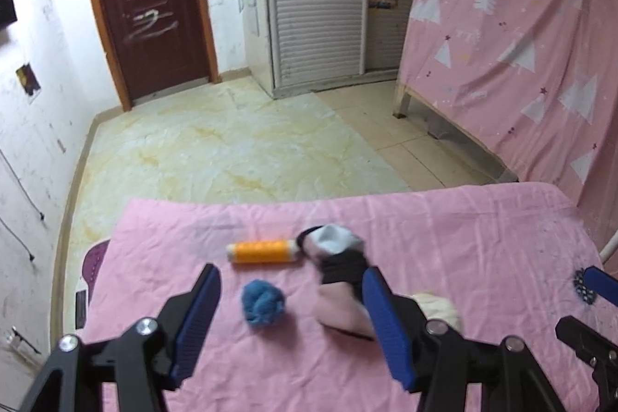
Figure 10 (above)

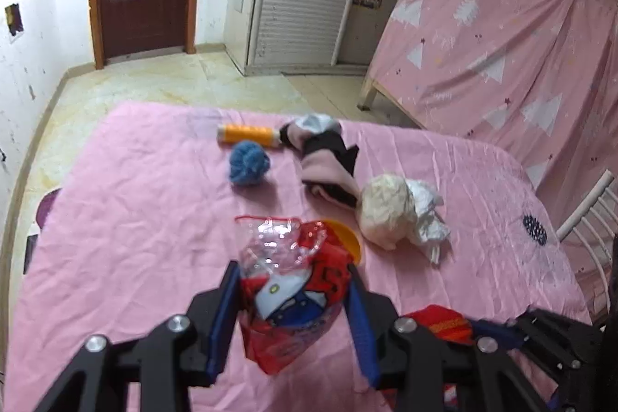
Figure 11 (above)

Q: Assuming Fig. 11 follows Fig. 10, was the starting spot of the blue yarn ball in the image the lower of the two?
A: yes
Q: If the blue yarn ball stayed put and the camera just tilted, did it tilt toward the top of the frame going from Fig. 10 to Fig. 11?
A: no
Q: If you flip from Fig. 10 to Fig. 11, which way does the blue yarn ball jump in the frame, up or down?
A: up
